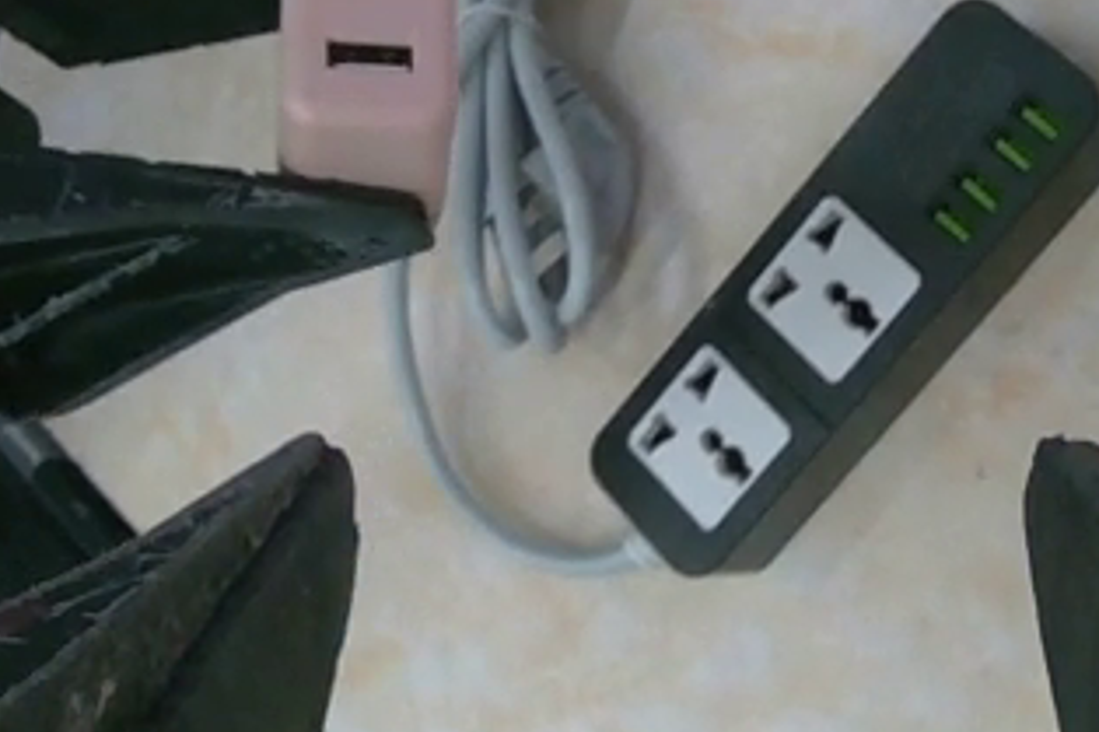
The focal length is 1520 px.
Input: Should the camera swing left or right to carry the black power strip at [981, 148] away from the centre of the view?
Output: left
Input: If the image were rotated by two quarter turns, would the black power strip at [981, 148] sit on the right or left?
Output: left
